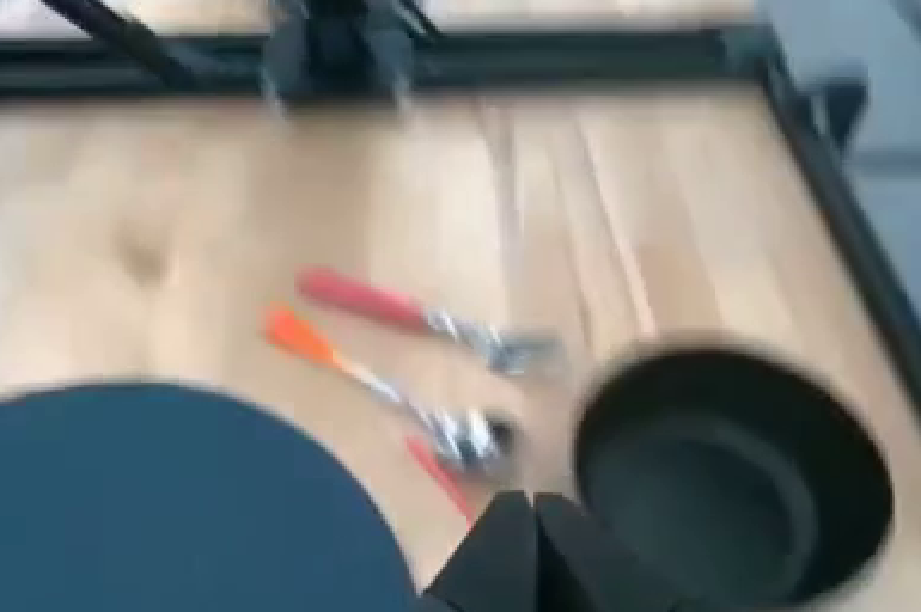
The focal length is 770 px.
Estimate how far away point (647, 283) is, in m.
0.575
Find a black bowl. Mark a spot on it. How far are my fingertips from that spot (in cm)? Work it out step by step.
Where the fingertips would meet: at (517, 535), depth ≈ 10.9 cm
Black bowl: at (730, 472), depth ≈ 46.7 cm
Forward = object depth − fingertip depth = 46.7 − 10.9 = 35.8 cm
Right of the fingertips ≈ 16.4 cm
Down from the fingertips ≈ 2.3 cm
Straight-line distance = √(forward² + right² + down²) = √(35.8² + 16.4² + 2.3²) = 39.4 cm
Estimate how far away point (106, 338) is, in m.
0.524
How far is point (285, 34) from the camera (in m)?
0.657
